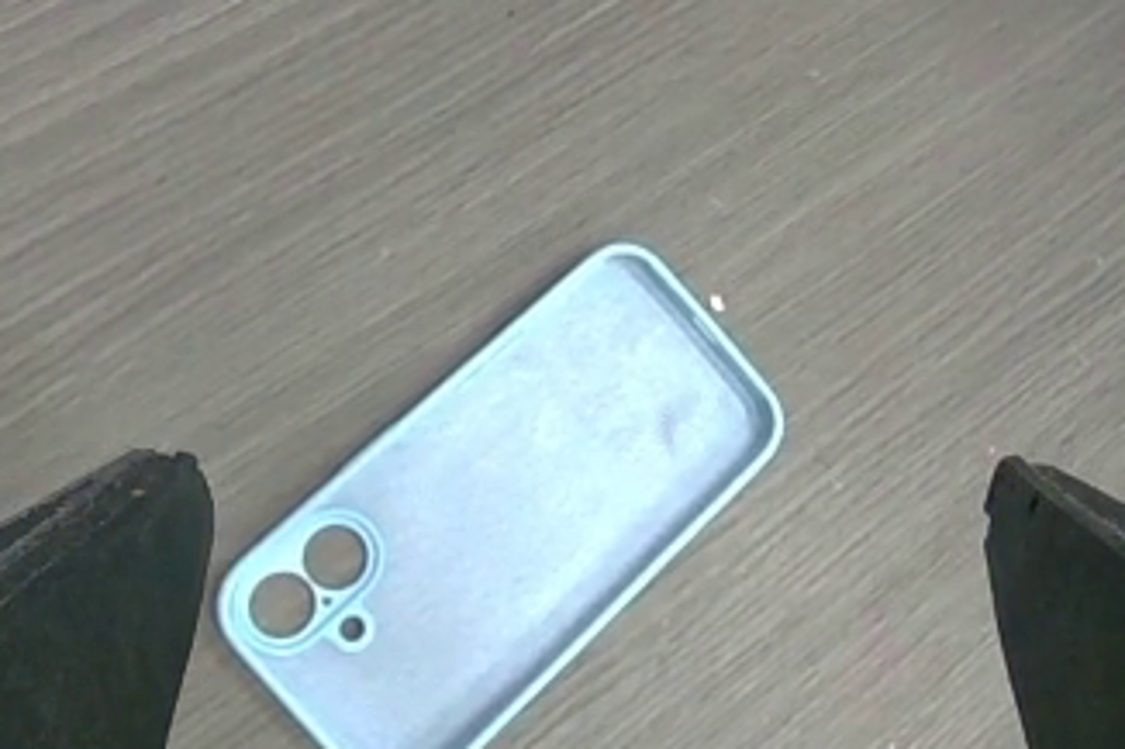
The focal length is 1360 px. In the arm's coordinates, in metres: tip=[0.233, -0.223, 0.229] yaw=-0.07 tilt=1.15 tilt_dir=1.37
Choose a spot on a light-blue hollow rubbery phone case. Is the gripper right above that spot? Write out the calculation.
Light-blue hollow rubbery phone case: pixel (471, 550)
Going straight down, the gripper lands at: (364, 587)
Gap right in the image ~ 0.027 m
Gap up in the image ~ 0.010 m
Image right, in the arm's axes = (cos(yaw), sin(yaw)) = (cos(-0.07), sin(-0.07)) = (0.998, -0.070)
Image up, in the arm's axes = (-sin(yaw), cos(yaw)) = (0.070, 0.998)
Move = gap right * image right + gap up * image up = 0.027 * (0.998, -0.070) + 0.010 * (0.070, 0.998) = (0.028, 0.008) m
Goal = tip + move = (0.233, -0.223) + (0.028, 0.008) = (0.261, -0.215) m
Distance to move = sqrt(0.028**2 + 0.008**2) = 0.029 m
Lined up (within 0.02 m)? 0.029 >= 0.02, so no
